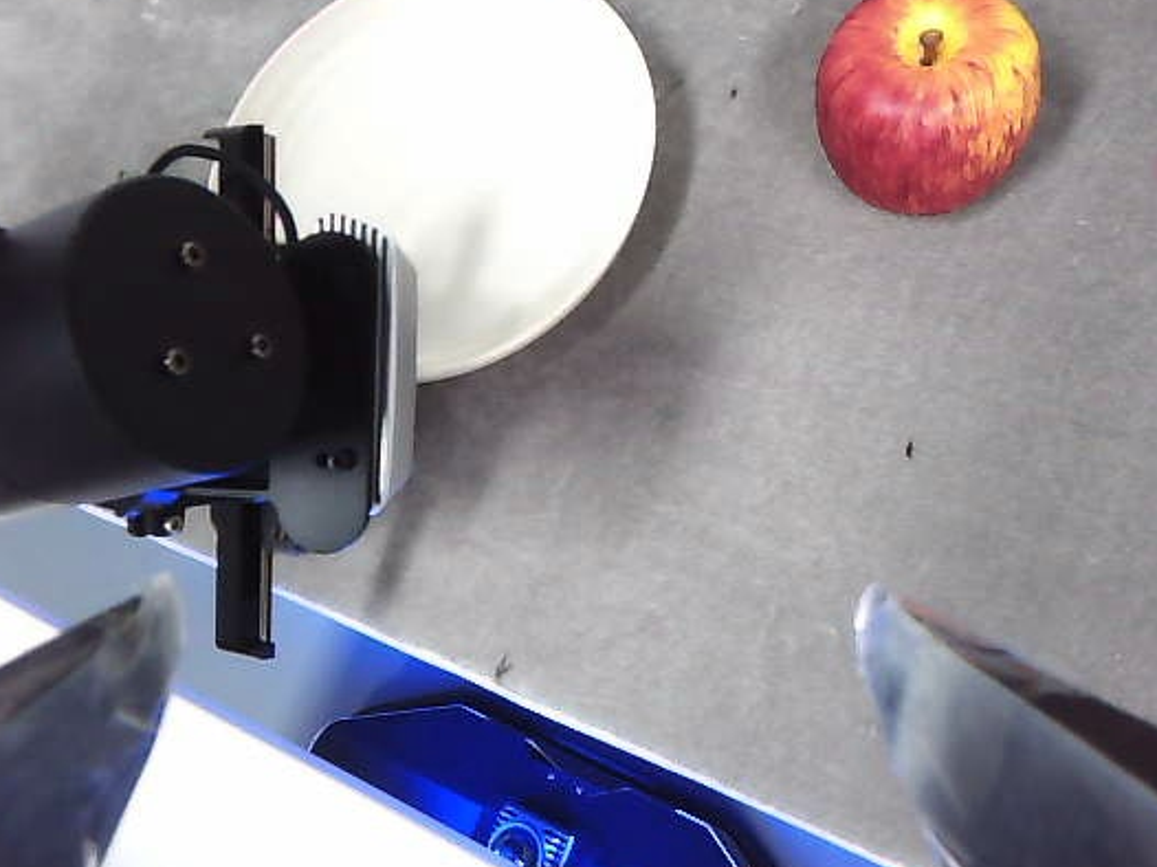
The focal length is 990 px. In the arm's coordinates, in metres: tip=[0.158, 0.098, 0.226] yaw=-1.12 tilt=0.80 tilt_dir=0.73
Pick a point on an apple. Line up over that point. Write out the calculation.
Apple: pixel (929, 71)
Going straight down, the gripper lands at: (699, 745)
Gap right in the picture ≈ 0.090 m
Gap up in the picture ≈ 0.194 m
Picture right, in the arm's axes = (cos(yaw), sin(yaw)) = (cos(-1.12), sin(-1.12)) = (0.436, -0.900)
Picture up, in the arm's axes = (-sin(yaw), cos(yaw)) = (0.900, 0.436)
Move = gap right * picture right + gap up * picture up = 0.090 * (0.436, -0.900) + 0.194 * (0.900, 0.436) = (0.214, 0.004) m
Target = tip + move = (0.158, 0.098) + (0.214, 0.004) = (0.372, 0.102) m
Distance to move = sqrt(0.214^2 + 0.004^2) = 0.214 m
Lined up before moving (within 0.02 m)? 0.214 >= 0.02, so no
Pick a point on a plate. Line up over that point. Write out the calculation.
Plate: pixel (463, 106)
Going straight down, the gripper lands at: (699, 745)
Gap right in the picture ≈ -0.089 m
Gap up in the picture ≈ 0.271 m
Picture right, in the arm's axes = (cos(yaw), sin(yaw)) = (cos(-1.12), sin(-1.12)) = (0.436, -0.900)
Picture up, in the arm's axes = (-sin(yaw), cos(yaw)) = (0.900, 0.436)
Move = gap right * picture right + gap up * picture up = -0.089 * (0.436, -0.900) + 0.271 * (0.900, 0.436) = (0.205, 0.198) m
Target = tip + move = (0.158, 0.098) + (0.205, 0.198) = (0.363, 0.296) m
Distance to move = sqrt(0.205^2 + 0.198^2) = 0.285 m
Lined up before moving (within 0.02 m)? 0.285 >= 0.02, so no
